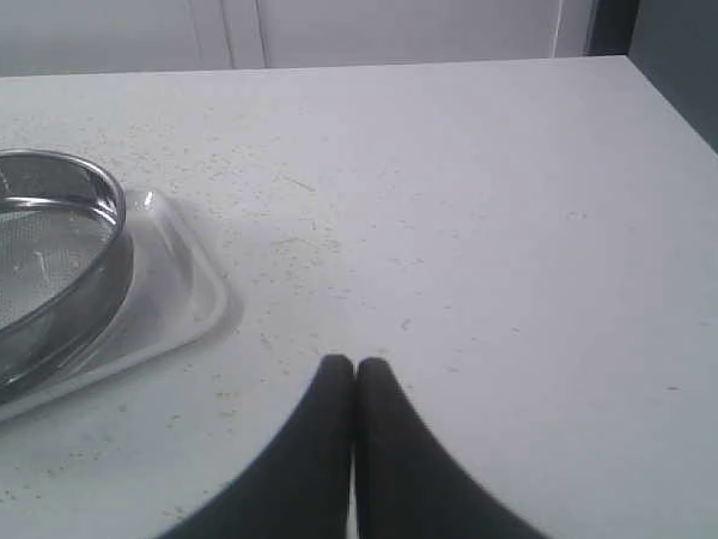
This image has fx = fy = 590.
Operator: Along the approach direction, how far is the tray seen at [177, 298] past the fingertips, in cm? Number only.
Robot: 24.3
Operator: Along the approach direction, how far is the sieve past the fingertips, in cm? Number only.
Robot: 29.7
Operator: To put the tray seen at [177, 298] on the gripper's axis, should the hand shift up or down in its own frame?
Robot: down
